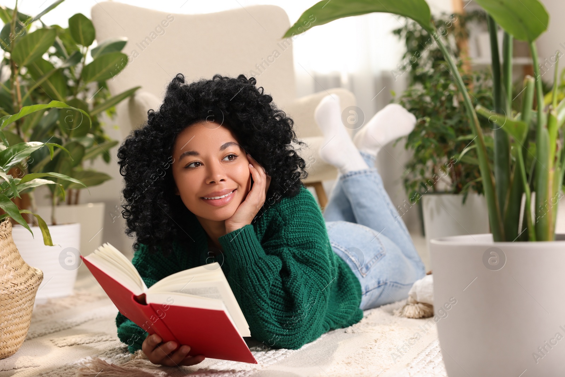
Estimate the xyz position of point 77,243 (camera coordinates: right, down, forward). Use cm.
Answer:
(-62, 17, 141)

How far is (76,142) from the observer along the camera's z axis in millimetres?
1333

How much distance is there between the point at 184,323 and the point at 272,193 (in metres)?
0.33

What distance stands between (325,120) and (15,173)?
0.88m

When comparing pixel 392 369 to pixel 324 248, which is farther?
pixel 324 248

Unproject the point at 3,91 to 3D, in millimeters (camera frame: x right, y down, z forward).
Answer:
(-848, -294, 1404)

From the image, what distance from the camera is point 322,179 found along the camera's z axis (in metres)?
1.66

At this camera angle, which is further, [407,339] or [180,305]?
[407,339]

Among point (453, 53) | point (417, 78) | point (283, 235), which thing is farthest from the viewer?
point (453, 53)

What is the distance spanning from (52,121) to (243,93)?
0.79 metres

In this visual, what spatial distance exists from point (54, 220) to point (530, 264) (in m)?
1.40

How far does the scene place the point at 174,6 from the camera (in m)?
2.28

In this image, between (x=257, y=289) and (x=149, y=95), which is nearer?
(x=257, y=289)

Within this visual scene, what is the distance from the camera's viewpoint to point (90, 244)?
1875 millimetres

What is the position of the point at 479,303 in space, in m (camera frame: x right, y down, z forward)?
(0.19, 0.11, 0.44)

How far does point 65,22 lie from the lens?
217cm

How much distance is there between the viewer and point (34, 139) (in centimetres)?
130

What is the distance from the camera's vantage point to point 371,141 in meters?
1.37

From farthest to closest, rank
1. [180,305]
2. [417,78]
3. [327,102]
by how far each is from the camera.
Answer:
[417,78] > [327,102] > [180,305]

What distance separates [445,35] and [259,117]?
6.98 feet

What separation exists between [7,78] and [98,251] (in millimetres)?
1822

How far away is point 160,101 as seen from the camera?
1.38 metres

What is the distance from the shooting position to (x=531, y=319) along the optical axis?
0.42m
